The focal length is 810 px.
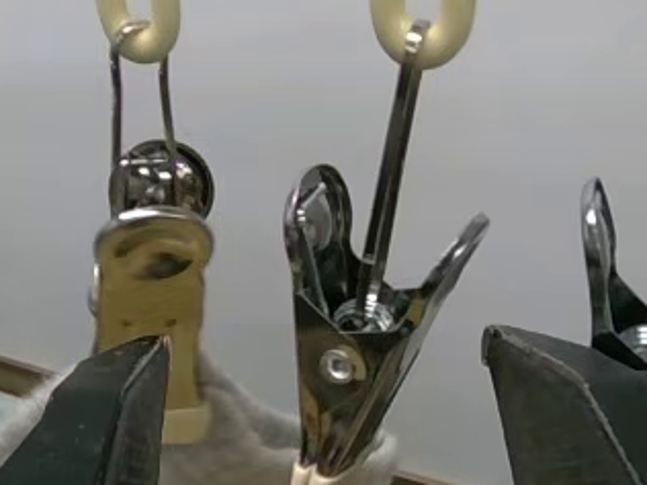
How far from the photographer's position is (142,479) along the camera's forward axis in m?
0.082

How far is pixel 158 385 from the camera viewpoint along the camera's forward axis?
0.097 meters

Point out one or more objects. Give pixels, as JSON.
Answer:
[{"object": "empty clip", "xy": [365, 322]}]

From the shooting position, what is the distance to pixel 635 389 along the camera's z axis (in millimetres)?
83

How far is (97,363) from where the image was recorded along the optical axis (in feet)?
0.294

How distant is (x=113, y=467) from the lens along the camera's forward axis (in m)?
0.072

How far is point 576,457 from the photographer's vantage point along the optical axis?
8.1 cm

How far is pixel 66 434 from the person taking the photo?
0.074 metres

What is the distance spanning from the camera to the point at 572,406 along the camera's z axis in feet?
0.275
